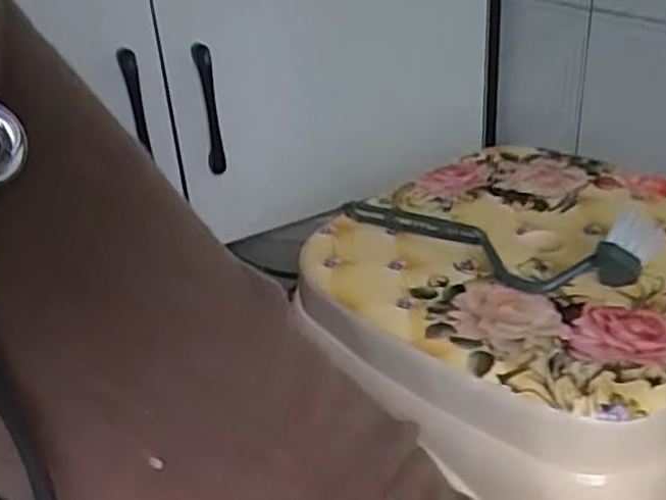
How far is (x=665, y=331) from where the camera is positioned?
1.338ft

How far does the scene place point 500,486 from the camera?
1.367ft

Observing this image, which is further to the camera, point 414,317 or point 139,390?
point 414,317

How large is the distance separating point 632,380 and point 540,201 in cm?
21.5

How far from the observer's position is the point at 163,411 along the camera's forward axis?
21.4 centimetres

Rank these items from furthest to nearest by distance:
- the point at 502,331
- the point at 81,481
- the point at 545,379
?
the point at 502,331, the point at 545,379, the point at 81,481

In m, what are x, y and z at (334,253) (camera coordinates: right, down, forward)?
(0.001, 0.002, 0.514)

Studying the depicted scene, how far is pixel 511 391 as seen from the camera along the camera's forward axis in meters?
0.383

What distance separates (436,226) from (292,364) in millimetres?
292

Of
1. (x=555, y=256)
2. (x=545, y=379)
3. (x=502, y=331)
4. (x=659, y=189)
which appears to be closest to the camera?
(x=545, y=379)

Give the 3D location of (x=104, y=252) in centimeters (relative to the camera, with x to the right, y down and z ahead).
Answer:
(-6.4, 0.1, 20.5)

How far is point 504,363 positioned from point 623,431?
0.066 m

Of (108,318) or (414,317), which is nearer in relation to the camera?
(108,318)

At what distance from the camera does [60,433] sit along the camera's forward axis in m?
0.200

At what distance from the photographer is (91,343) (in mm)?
205

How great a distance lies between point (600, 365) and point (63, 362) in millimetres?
284

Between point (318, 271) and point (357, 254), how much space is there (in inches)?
1.18

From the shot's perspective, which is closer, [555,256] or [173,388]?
[173,388]

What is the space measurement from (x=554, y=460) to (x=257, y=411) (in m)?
0.211

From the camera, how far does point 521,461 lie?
39.6cm

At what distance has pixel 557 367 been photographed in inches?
15.21

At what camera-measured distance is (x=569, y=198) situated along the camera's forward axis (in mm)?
557

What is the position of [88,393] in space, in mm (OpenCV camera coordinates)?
(-68, 40, 204)
